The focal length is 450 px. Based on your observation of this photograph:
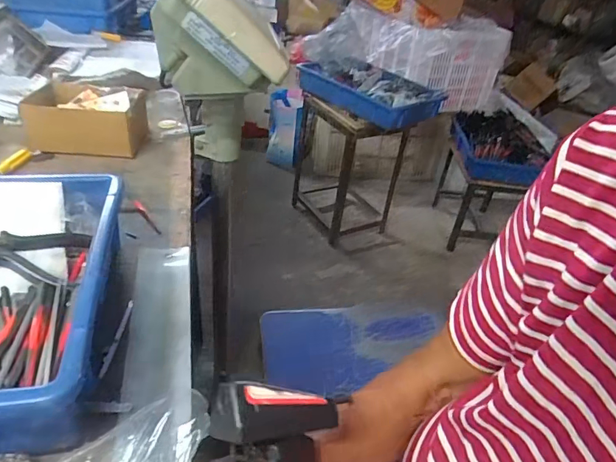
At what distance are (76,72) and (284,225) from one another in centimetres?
87.0

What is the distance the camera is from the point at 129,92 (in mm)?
697

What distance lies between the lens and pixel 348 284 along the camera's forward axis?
147.4 cm

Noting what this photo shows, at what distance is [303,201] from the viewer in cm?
176.7

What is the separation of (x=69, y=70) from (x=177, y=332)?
0.752 meters

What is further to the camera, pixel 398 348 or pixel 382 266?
pixel 382 266

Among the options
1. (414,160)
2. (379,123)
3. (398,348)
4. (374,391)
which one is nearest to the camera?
(374,391)

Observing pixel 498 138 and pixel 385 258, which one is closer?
pixel 498 138

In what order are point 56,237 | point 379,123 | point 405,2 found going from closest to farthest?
point 56,237 < point 379,123 < point 405,2

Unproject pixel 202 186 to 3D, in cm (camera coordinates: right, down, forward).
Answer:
(-38.2, -16.2, 164.2)

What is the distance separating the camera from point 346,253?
1571 mm

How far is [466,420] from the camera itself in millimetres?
270

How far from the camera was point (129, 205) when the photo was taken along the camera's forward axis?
567 mm

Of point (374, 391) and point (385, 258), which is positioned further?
point (385, 258)

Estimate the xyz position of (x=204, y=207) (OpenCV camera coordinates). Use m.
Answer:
(-0.366, -0.083, 1.600)

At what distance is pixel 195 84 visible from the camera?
0.516 meters

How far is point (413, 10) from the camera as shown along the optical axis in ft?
5.602

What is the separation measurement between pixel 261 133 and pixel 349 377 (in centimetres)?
148.3

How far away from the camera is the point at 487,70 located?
1707 millimetres

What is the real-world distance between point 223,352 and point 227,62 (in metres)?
0.783

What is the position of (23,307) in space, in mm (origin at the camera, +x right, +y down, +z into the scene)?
(-214, 58, 340)

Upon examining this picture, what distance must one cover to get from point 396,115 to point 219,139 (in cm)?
79.0

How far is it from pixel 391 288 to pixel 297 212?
477 mm
